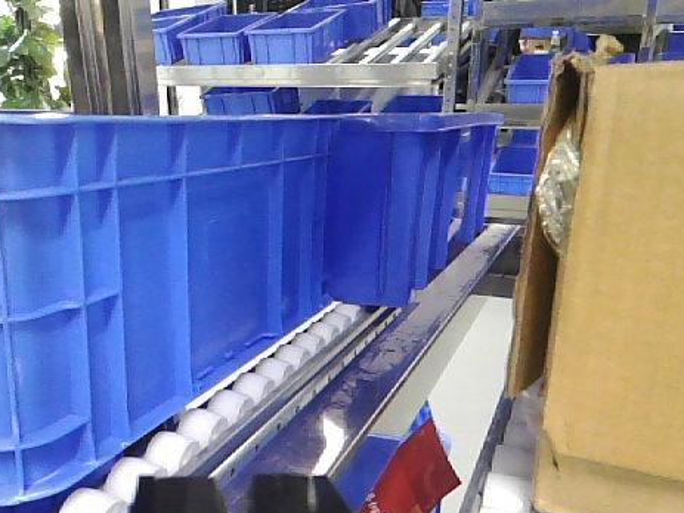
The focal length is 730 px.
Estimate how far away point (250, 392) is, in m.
0.48
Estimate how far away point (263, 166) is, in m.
0.48
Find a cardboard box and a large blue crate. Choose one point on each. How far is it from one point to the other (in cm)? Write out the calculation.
Cardboard box: pixel (607, 314), depth ≈ 29.4 cm
Large blue crate: pixel (0, 291), depth ≈ 29.1 cm
Gap in the image plane ≈ 24.3 cm
Depth gap = 29.4 - 29.1 = 0.3 cm
Distance = sqrt(gap in the image plane^2 + depth gap^2) = sqrt(24.3^2 + 0.3^2) = 24.3 cm
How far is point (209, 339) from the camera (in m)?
0.45
